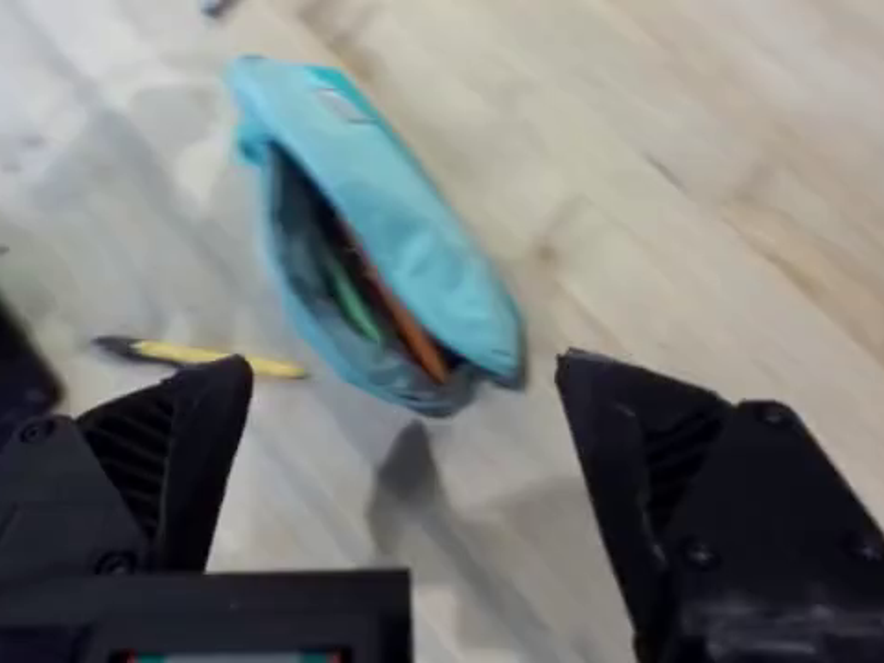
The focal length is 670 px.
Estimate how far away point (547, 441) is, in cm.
38.7
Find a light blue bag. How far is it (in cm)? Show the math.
Position in the image: (328, 155)
Edge pixels: (230, 70), (468, 400)
Span in pixels = √((468 - 230)² + (400 - 70)²) = 407 px
Real span ≈ 22.9 cm
Depth = focal length × real span / span in pixels = 670 × 22.9 / 407 = 37.7 cm
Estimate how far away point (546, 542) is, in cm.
37.8
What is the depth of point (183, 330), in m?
0.443
